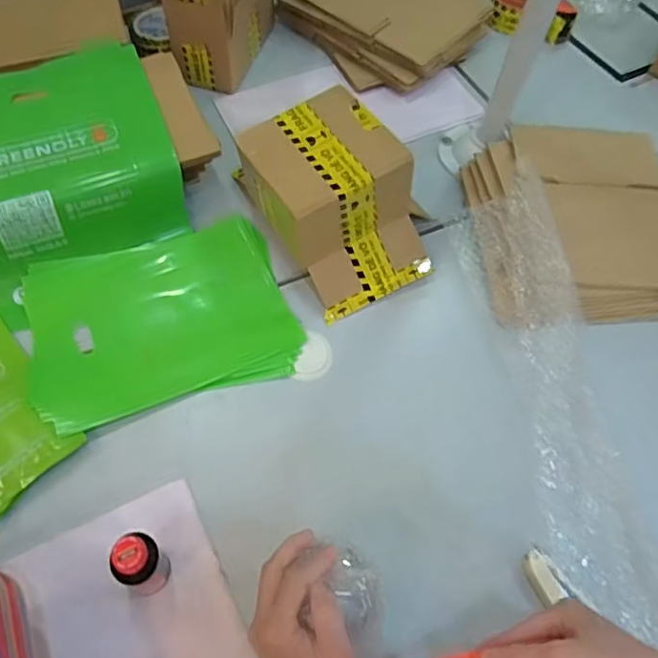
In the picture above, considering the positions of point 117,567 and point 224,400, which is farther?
point 224,400

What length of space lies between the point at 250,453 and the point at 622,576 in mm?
366

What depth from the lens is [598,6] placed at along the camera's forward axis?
103.9cm

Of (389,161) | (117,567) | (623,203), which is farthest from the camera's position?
(623,203)

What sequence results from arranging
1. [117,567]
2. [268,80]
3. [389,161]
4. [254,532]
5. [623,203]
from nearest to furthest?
[117,567]
[254,532]
[389,161]
[623,203]
[268,80]

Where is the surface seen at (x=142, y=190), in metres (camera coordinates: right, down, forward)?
(-0.230, -0.171, 0.703)

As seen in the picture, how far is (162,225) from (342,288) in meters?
0.244

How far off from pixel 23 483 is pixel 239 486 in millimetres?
220

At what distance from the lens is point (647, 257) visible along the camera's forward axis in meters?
0.805

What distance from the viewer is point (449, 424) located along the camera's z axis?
67.2 centimetres

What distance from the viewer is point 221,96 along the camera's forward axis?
0.925m

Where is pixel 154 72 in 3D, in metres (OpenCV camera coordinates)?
(-0.236, -0.347, 0.760)

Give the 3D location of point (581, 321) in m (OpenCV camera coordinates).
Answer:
(0.275, -0.011, 0.694)

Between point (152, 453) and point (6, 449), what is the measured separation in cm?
15.2

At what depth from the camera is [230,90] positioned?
0.909m

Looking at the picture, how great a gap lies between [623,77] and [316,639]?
0.956m

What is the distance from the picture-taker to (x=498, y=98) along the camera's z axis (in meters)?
0.800

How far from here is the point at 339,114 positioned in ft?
2.292

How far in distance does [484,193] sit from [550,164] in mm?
107

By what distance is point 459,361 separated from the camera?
699 mm

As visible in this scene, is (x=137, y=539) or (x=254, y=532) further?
(x=254, y=532)

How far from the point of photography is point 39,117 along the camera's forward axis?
70.9 cm

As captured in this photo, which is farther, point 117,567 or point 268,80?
point 268,80
